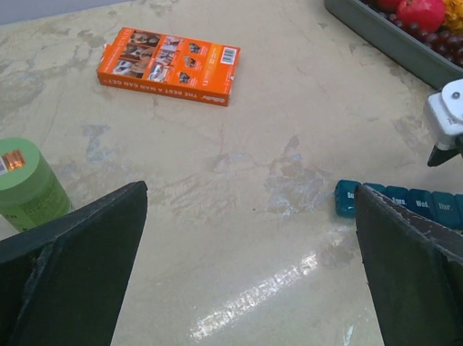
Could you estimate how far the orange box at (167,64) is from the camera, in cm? 47.8cm
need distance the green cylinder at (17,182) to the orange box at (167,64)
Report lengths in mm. 255mm
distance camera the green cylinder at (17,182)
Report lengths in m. 0.266m
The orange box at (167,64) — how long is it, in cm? 17.8cm
